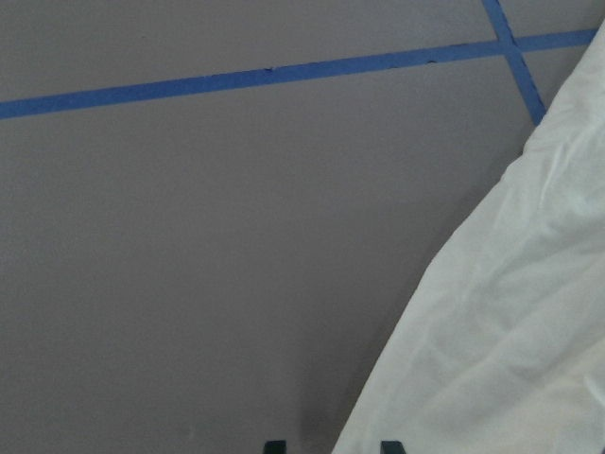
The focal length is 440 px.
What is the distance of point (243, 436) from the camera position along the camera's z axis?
6.78 inches

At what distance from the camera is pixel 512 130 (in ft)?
0.739

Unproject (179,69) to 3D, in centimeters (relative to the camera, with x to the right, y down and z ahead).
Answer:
(-6.3, -8.2, 22.5)

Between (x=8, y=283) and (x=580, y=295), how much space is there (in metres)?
0.246

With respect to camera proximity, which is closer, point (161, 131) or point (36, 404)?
point (36, 404)

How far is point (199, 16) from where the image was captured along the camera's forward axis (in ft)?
0.779

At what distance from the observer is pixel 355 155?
215 mm

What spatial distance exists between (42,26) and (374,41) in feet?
0.578

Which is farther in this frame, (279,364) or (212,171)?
(212,171)

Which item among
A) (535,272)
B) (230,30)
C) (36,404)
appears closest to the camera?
(36,404)

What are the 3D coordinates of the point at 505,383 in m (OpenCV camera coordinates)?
(0.082, 0.063, 0.179)

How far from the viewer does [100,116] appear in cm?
21.4

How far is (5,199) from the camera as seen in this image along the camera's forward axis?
0.648 ft

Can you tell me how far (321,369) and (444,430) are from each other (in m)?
0.053

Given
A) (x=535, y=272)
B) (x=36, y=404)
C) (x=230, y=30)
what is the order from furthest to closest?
(x=230, y=30) → (x=535, y=272) → (x=36, y=404)

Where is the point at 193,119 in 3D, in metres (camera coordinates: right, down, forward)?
(-0.054, -0.054, 0.217)

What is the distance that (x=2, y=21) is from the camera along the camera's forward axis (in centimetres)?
22.9

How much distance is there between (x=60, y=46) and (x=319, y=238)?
0.549 ft

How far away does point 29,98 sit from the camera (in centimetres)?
21.5

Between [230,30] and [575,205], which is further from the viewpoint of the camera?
[230,30]

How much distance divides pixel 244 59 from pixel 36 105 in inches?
4.12

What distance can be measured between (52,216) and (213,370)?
0.327ft

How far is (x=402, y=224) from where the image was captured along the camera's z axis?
20.5 centimetres
